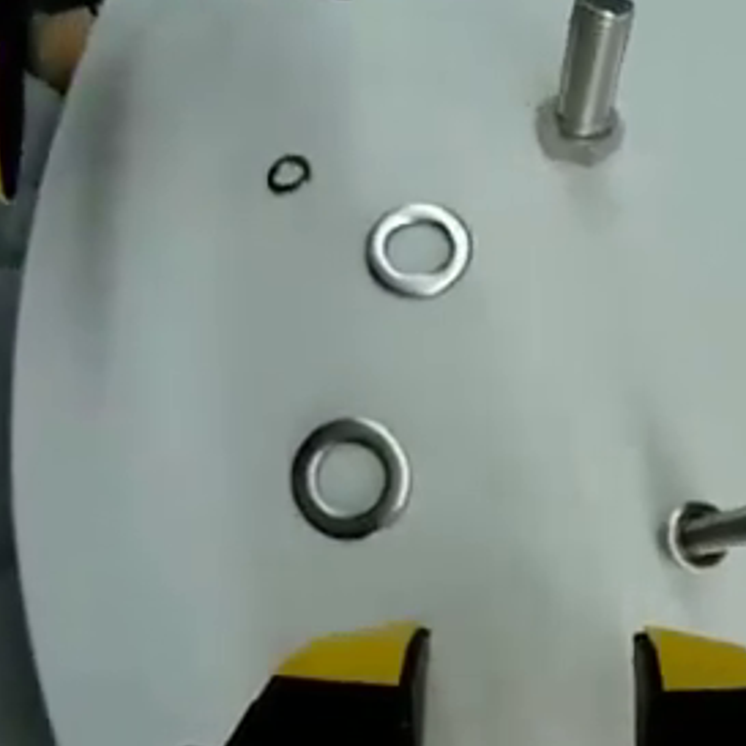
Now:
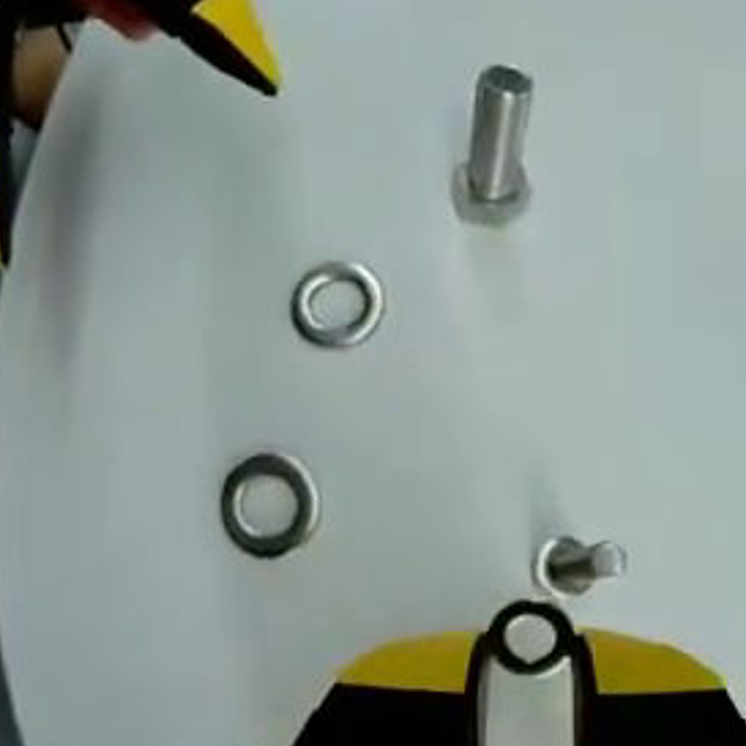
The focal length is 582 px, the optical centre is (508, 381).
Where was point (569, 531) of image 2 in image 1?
[698, 495]
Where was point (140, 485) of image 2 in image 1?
[194, 462]
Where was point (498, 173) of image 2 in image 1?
[591, 105]
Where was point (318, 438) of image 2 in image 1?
[403, 399]
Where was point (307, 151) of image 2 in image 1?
[370, 93]
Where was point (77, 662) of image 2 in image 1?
[124, 669]
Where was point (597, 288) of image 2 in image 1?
[699, 230]
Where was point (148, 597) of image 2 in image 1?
[206, 591]
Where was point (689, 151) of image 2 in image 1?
out of view
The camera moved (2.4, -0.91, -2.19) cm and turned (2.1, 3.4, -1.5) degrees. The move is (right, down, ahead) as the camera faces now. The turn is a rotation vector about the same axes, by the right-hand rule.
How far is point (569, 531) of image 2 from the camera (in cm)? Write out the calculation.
In image 1: (698, 495)
Lens distortion: too large to triangulate
Depth ≈ 19.4 cm
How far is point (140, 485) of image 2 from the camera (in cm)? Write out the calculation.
In image 1: (194, 462)
Lens distortion: too large to triangulate
Depth ≈ 17.9 cm
